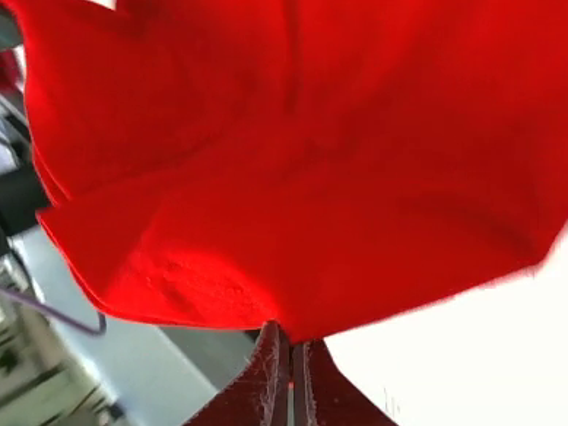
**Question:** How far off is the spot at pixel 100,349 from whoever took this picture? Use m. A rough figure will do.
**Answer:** 0.79

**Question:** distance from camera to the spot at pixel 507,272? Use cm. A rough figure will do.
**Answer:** 16

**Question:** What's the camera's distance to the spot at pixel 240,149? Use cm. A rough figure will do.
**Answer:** 22

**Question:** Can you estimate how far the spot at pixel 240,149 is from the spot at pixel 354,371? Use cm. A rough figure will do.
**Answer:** 15

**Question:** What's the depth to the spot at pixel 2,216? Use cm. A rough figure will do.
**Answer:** 52

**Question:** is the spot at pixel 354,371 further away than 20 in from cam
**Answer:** no

